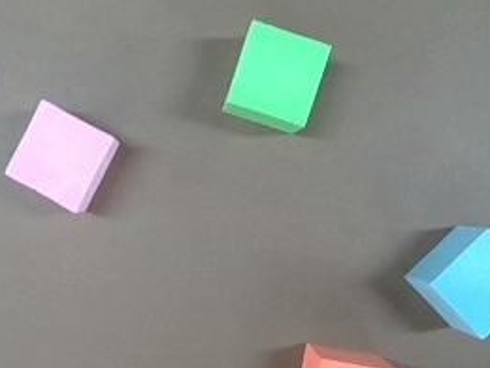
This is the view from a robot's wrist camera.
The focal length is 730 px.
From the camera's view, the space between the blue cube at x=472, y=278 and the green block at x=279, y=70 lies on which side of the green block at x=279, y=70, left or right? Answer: right
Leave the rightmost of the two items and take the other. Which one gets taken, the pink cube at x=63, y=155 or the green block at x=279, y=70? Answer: the pink cube
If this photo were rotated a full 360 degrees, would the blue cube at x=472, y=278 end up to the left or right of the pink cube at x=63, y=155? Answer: right
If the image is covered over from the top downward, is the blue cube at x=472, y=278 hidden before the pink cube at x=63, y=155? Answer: no
